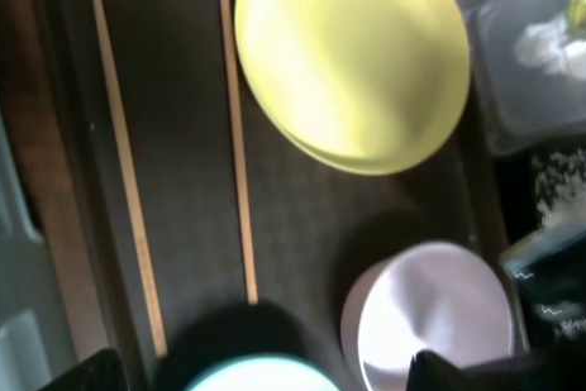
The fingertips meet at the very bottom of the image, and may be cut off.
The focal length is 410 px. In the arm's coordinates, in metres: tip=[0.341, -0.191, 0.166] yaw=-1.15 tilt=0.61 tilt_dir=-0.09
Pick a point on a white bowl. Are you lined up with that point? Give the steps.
White bowl: at (425, 303)
Going straight down, the gripper lands at: (170, 299)
Error right in the image ≈ 0.187 m
Error up in the image ≈ -0.006 m
Image right, in the arm's axes = (cos(yaw), sin(yaw)) = (cos(-1.15), sin(-1.15)) = (0.408, -0.913)
Image up, in the arm's axes = (-sin(yaw), cos(yaw)) = (0.913, 0.408)
Move = error right * image right + error up * image up = 0.187 * (0.408, -0.913) + (-0.006) * (0.913, 0.408) = (0.071, -0.173) m
Target = tip + move = (0.341, -0.191) + (0.071, -0.173) = (0.412, -0.364) m
Length of the move = sqrt(0.071^2 + (-0.173)^2) = 0.187 m
Lined up (within 0.02 m)? 0.187 >= 0.02, so no
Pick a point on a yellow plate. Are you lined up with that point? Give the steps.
Yellow plate: at (355, 63)
Going straight down, the gripper lands at: (170, 299)
Error right in the image ≈ 0.126 m
Error up in the image ≈ 0.168 m
Image right, in the arm's axes = (cos(yaw), sin(yaw)) = (cos(-1.15), sin(-1.15)) = (0.408, -0.913)
Image up, in the arm's axes = (-sin(yaw), cos(yaw)) = (0.913, 0.408)
Move = error right * image right + error up * image up = 0.126 * (0.408, -0.913) + 0.168 * (0.913, 0.408) = (0.205, -0.046) m
Target = tip + move = (0.341, -0.191) + (0.205, -0.046) = (0.546, -0.237) m
Length of the move = sqrt(0.205^2 + (-0.046)^2) = 0.210 m
Lined up (within 0.02 m)? 0.210 >= 0.02, so no
